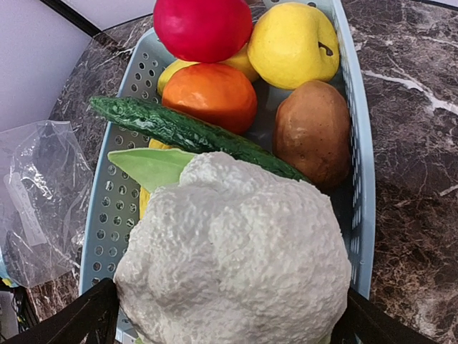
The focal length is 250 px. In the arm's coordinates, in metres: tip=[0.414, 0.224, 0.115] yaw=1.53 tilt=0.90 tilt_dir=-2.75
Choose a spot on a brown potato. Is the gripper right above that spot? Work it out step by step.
Brown potato: at (311, 132)
Where the gripper would land: (223, 297)
Gap right in the image ≈ 0.039 m
Gap up in the image ≈ 0.087 m
Image right, in the arm's axes = (cos(yaw), sin(yaw)) = (cos(1.53), sin(1.53)) = (0.041, 0.999)
Image up, in the arm's axes = (-sin(yaw), cos(yaw)) = (-0.999, 0.041)
Move = gap right × image right + gap up × image up = 0.039 × (0.041, 0.999) + 0.087 × (-0.999, 0.041) = (-0.085, 0.043) m
Target = tip + move = (0.414, 0.224) + (-0.085, 0.043) = (0.329, 0.267) m
Distance to move = √((-0.085)² + 0.043²) = 0.095 m
Lined up (within 0.02 m)? 0.095 ≥ 0.02, so no
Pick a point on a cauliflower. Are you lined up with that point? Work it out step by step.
Cauliflower: at (236, 259)
Where the gripper would land: (223, 297)
Gap right in the image ≈ 0.017 m
Gap up in the image ≈ 0.017 m
Image right, in the arm's axes = (cos(yaw), sin(yaw)) = (cos(1.53), sin(1.53)) = (0.041, 0.999)
Image up, in the arm's axes = (-sin(yaw), cos(yaw)) = (-0.999, 0.041)
Move = gap right × image right + gap up × image up = 0.017 × (0.041, 0.999) + 0.017 × (-0.999, 0.041) = (-0.016, 0.018) m
Target = tip + move = (0.414, 0.224) + (-0.016, 0.018) = (0.398, 0.242) m
Distance to move = √((-0.016)² + 0.018²) = 0.024 m
Lined up (within 0.02 m)? 0.024 ≥ 0.02, so no
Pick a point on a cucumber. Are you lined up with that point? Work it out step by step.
Cucumber: at (187, 132)
Where the gripper would land: (223, 297)
Gap right in the image ≈ -0.037 m
Gap up in the image ≈ 0.096 m
Image right, in the arm's axes = (cos(yaw), sin(yaw)) = (cos(1.53), sin(1.53)) = (0.041, 0.999)
Image up, in the arm's axes = (-sin(yaw), cos(yaw)) = (-0.999, 0.041)
Move = gap right × image right + gap up × image up = -0.037 × (0.041, 0.999) + 0.096 × (-0.999, 0.041) = (-0.097, -0.033) m
Target = tip + move = (0.414, 0.224) + (-0.097, -0.033) = (0.317, 0.191) m
Distance to move = √((-0.097)² + (-0.033)²) = 0.102 m
Lined up (within 0.02 m)? 0.102 ≥ 0.02, so no
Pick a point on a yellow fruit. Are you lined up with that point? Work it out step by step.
Yellow fruit: at (293, 43)
Where the gripper would land: (223, 297)
Gap right in the image ≈ 0.042 m
Gap up in the image ≈ 0.155 m
Image right, in the arm's axes = (cos(yaw), sin(yaw)) = (cos(1.53), sin(1.53)) = (0.041, 0.999)
Image up, in the arm's axes = (-sin(yaw), cos(yaw)) = (-0.999, 0.041)
Move = gap right × image right + gap up × image up = 0.042 × (0.041, 0.999) + 0.155 × (-0.999, 0.041) = (-0.153, 0.048) m
Target = tip + move = (0.414, 0.224) + (-0.153, 0.048) = (0.261, 0.272) m
Distance to move = √((-0.153)² + 0.048²) = 0.160 m
Lined up (within 0.02 m)? 0.160 ≥ 0.02, so no
